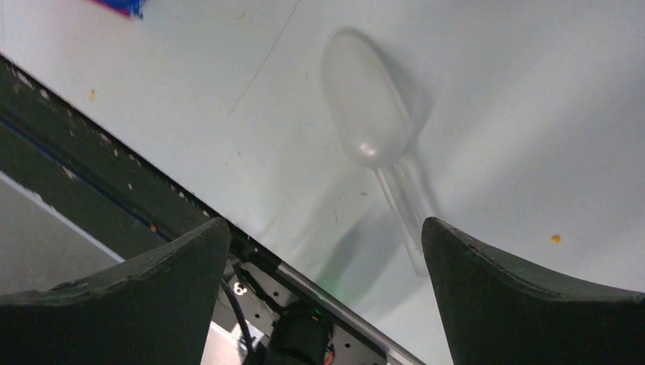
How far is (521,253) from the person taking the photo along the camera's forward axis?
1.049ft

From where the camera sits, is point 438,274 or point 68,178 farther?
point 68,178

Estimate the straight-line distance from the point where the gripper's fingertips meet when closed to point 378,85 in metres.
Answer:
0.185

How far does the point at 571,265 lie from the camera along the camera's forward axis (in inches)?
12.43

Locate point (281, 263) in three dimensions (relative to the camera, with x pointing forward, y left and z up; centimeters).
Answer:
(36.4, 4.8, -8.9)

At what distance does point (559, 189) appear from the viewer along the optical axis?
0.976 ft

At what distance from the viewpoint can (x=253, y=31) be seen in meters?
0.297

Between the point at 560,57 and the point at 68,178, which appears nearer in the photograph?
the point at 560,57

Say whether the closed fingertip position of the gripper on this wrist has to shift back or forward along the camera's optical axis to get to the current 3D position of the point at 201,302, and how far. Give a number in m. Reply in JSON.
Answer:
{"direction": "back", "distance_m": 0.033}

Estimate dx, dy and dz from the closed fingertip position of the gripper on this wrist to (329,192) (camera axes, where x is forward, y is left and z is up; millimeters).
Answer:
(181, -5, 8)

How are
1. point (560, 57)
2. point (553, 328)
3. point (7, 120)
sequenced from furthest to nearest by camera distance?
point (7, 120), point (560, 57), point (553, 328)

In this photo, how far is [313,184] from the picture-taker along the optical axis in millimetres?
331

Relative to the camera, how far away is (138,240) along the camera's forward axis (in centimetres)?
37.8

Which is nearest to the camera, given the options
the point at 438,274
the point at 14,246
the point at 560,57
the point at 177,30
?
the point at 438,274

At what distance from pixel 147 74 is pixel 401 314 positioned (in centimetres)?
36.5

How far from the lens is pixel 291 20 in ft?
0.951

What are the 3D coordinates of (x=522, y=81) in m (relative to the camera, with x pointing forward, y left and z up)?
(0.277, -0.169, 0.086)

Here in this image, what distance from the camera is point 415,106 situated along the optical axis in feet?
0.969

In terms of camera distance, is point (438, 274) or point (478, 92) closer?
point (438, 274)

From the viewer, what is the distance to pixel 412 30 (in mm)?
278

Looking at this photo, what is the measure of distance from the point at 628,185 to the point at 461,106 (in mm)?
164

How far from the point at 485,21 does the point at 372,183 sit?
16.9 cm

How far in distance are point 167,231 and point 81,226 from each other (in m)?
0.111

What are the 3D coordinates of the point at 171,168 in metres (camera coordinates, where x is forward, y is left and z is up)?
(0.349, 0.164, 0.016)

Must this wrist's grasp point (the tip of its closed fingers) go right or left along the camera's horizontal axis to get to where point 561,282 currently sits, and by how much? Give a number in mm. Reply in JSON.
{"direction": "right", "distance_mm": 54}

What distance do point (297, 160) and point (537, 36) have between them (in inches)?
9.17

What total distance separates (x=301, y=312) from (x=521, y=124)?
11.20 inches
